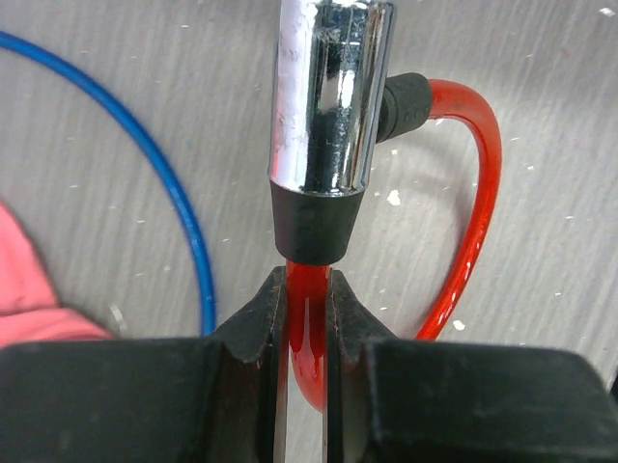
camera depth of the surface at (229, 136): 28 centimeters
camera depth of the surface at (238, 70): 28 centimeters
camera depth of the surface at (360, 152): 8 centimeters
camera depth of the surface at (600, 37): 25 centimeters
camera depth of the surface at (244, 134): 28 centimeters
